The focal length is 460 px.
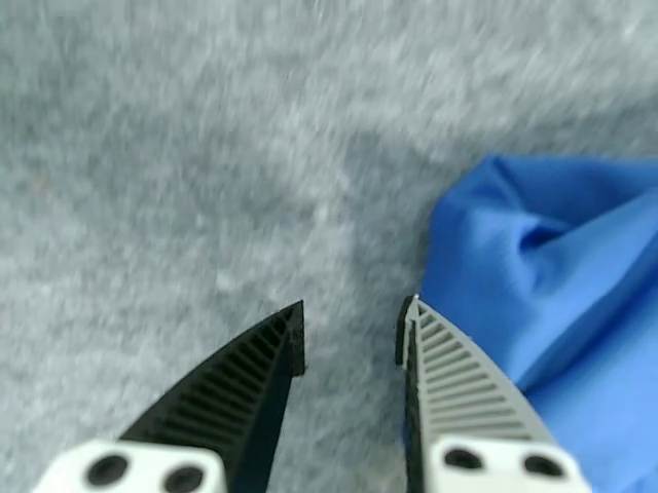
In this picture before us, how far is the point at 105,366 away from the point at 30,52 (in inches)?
4.27

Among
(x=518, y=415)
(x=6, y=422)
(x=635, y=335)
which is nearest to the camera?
(x=518, y=415)

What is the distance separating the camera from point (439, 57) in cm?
14.5

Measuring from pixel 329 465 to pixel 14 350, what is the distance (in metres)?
0.126

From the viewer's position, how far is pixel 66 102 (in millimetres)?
146

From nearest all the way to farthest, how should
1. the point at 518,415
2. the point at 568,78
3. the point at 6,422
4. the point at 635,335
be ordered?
the point at 518,415 < the point at 635,335 < the point at 568,78 < the point at 6,422

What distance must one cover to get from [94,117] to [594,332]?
0.158 metres

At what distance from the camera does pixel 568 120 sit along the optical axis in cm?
15.1

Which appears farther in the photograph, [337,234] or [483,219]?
[337,234]

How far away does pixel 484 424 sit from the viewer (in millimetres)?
82

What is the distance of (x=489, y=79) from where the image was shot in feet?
0.481

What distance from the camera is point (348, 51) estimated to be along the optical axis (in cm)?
14.4

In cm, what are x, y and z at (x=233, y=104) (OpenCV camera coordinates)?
(-3.0, -4.5, 14.7)

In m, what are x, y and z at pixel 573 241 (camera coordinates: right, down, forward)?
(0.062, -0.001, 0.119)

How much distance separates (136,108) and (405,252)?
0.100 meters

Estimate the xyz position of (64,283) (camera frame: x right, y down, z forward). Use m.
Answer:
(-0.092, 0.013, 0.163)

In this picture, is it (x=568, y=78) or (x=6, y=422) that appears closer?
(x=568, y=78)

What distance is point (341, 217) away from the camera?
6.24 inches

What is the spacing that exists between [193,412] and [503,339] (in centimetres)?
7.7

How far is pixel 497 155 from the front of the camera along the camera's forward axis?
0.152m

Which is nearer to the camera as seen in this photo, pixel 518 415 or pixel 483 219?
pixel 518 415

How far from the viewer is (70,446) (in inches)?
7.19

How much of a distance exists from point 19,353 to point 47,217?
0.180 feet
